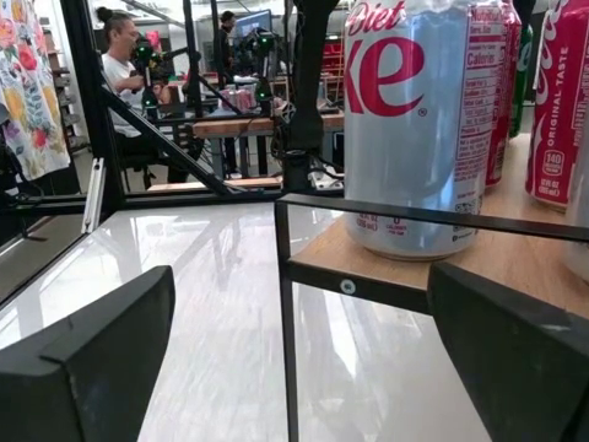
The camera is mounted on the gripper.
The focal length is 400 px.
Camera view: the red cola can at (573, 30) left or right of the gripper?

right

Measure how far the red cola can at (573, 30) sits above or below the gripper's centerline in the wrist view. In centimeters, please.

up: 7.8

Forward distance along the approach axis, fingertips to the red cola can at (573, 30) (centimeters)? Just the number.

13.2

